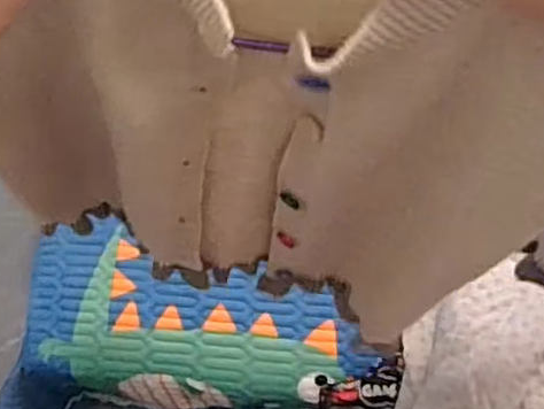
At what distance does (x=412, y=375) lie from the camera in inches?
36.83

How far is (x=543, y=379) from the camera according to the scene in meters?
0.874

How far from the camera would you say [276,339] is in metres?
0.963

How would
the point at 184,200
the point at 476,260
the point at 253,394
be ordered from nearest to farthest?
the point at 476,260 → the point at 184,200 → the point at 253,394

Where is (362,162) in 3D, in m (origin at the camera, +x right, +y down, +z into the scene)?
(0.047, -0.022, 0.408)

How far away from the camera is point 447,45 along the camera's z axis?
31.4cm

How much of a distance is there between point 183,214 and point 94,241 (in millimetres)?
537

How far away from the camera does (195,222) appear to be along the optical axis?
1.669 ft

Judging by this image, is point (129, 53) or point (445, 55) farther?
point (129, 53)

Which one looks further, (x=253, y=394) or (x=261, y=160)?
(x=253, y=394)

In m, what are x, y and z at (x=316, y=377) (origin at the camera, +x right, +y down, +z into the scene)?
(0.055, 0.224, 0.962)

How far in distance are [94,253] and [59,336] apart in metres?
0.122

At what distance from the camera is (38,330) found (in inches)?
38.13

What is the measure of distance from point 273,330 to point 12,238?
2.448ft

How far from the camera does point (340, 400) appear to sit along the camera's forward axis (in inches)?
37.70

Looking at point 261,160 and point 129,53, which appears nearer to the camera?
point 129,53

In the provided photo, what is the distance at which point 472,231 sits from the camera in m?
0.416

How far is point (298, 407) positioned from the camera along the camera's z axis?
1.019 meters

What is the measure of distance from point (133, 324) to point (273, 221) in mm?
498

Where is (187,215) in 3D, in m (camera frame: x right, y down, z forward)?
(-0.058, 0.007, 0.497)

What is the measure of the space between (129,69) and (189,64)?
1.19 inches

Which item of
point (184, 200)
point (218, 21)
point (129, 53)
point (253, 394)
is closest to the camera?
point (218, 21)

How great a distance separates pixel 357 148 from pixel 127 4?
14.2 cm
